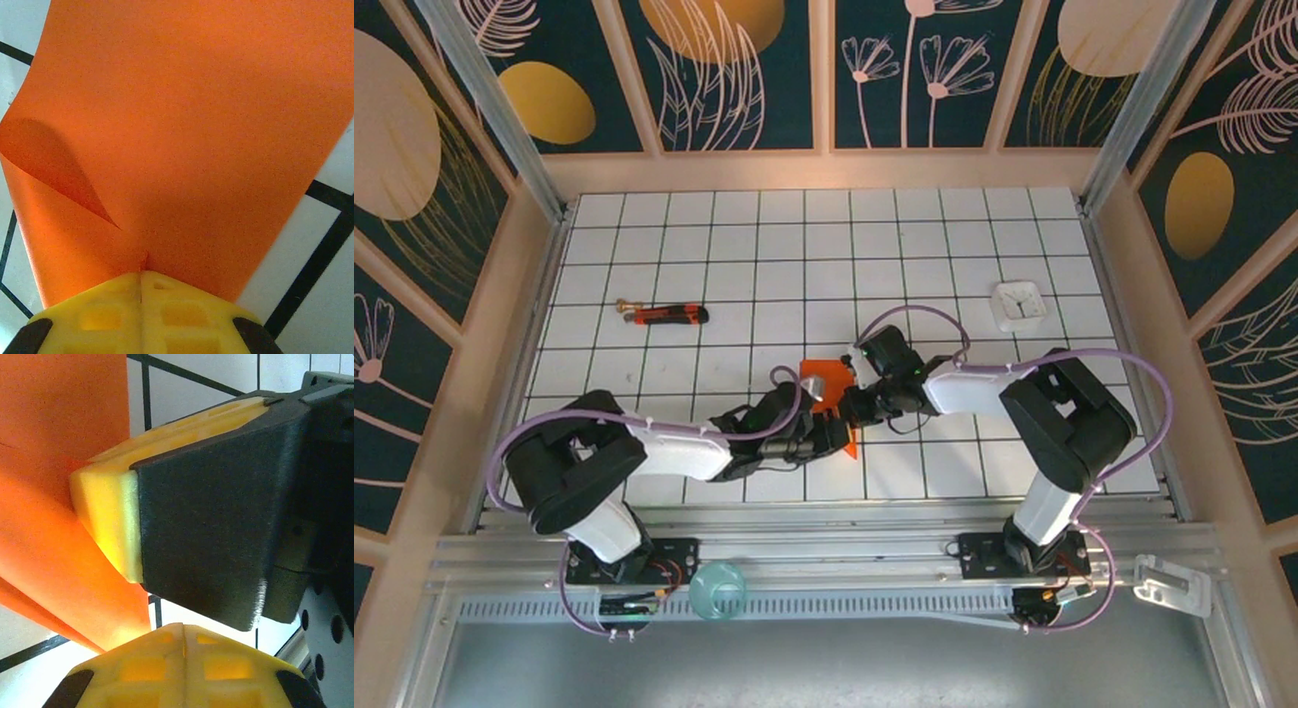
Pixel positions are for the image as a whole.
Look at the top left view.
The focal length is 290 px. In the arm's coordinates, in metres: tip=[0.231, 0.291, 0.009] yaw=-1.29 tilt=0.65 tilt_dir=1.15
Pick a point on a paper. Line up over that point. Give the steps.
Paper: pixel (193, 133)
Spot straight below the gripper: (143, 285)
Error right in the picture ≈ 0.018 m
Error up in the picture ≈ 0.048 m
Picture right, in the arm's axes = (cos(yaw), sin(yaw)) = (cos(-1.29), sin(-1.29)) = (0.277, -0.961)
Picture up, in the arm's axes = (-sin(yaw), cos(yaw)) = (0.961, 0.277)
Move = error right × picture right + error up × picture up = 0.018 × (0.277, -0.961) + 0.048 × (0.961, 0.277) = (0.051, -0.004) m
Target = tip + move = (0.231, 0.291) + (0.051, -0.004) = (0.282, 0.287) m
Length of the move = √(0.051² + (-0.004)²) = 0.051 m
Already lined up (within 0.02 m)? 0.051 ≥ 0.02, so no
